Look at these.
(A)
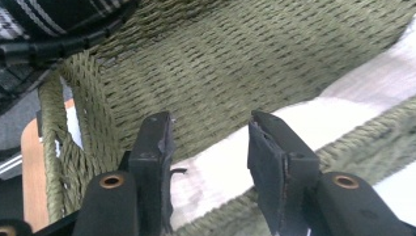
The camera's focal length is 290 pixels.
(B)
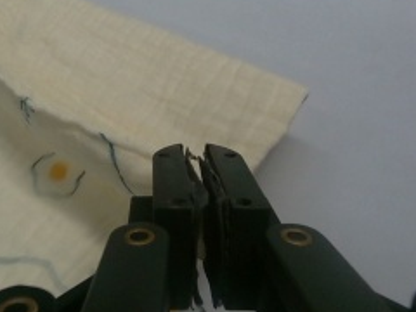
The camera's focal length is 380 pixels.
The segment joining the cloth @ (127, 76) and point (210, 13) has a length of 79 mm.
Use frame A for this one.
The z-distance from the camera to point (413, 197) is 202 mm.
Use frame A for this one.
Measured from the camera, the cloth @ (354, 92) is 225 mm away.
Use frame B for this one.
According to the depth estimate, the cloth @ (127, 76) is 218 mm from the camera.
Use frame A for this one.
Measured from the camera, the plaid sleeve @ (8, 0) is 116 mm away.
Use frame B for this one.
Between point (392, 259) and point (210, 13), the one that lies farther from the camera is point (210, 13).
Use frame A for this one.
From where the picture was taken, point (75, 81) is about 237 mm away.
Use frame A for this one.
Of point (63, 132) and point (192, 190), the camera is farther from point (192, 190).
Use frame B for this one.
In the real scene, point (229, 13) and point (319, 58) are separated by 69 mm, point to point.
